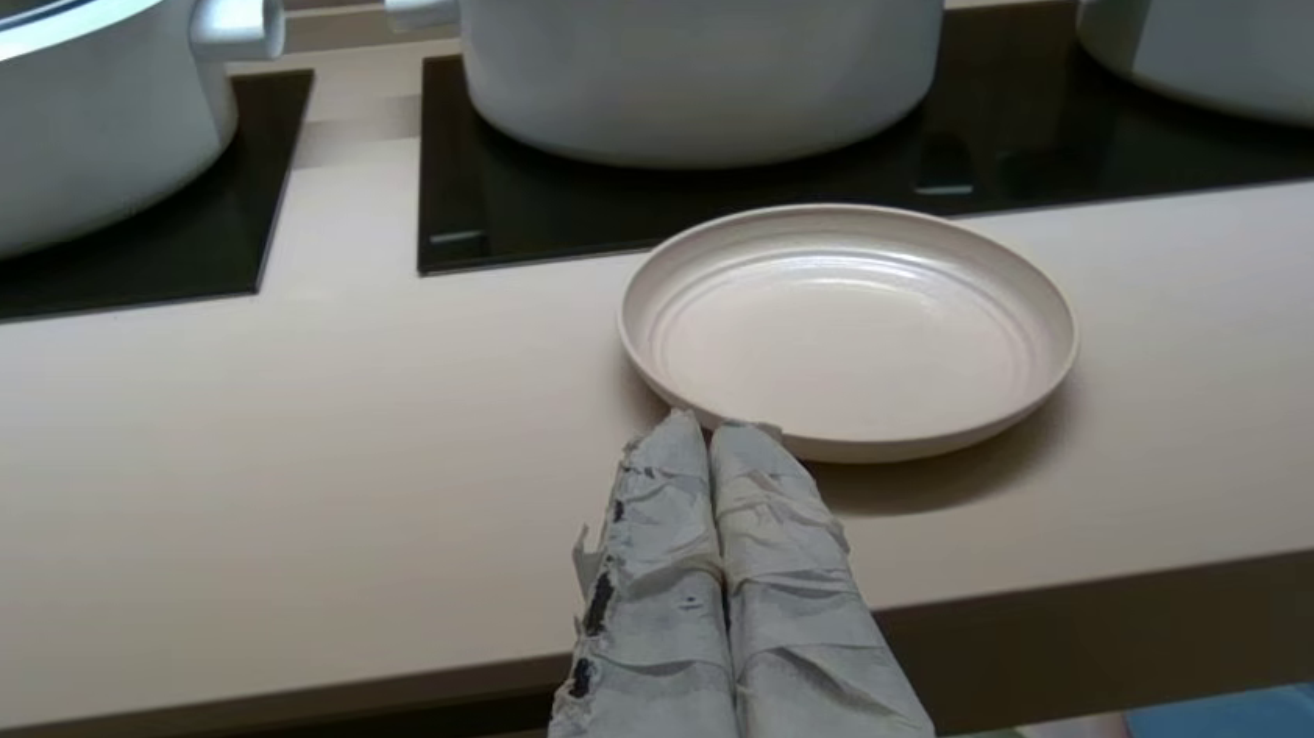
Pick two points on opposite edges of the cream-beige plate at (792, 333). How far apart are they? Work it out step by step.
Physical size ≈ 19.2 cm
Edges: (621, 333), (1077, 333)
Size in pixels = 1077 - 621 = 456 px
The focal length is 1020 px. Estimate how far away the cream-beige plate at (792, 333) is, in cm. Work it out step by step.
Depth = focal length × physical size / size in pixels = 1020 × 19.2 / 456 = 42.9 cm
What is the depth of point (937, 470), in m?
0.394
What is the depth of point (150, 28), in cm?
55.6
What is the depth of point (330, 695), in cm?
32.9
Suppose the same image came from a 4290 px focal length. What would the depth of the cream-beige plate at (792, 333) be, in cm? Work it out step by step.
Depth = focal length × physical size / size in pixels = 4290 × 19.2 / 456 = 180.6 cm
